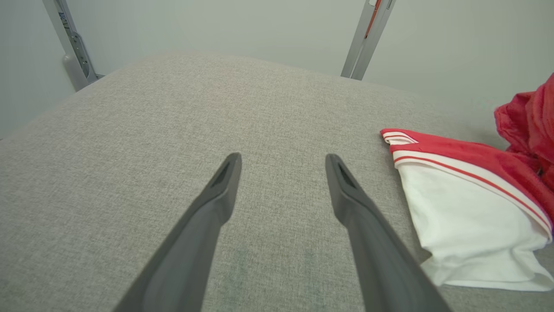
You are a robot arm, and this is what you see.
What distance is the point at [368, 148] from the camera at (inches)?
Maybe 9.4in.

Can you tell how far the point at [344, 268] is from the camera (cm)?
The camera is 15.0cm from the point at [344, 268].

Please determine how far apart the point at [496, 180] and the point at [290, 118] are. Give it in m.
It comes to 0.207m.

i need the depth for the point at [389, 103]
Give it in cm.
The depth is 33.7cm.

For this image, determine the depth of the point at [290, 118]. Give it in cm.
Its depth is about 26.3cm.

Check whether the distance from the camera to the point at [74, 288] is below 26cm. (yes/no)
Yes

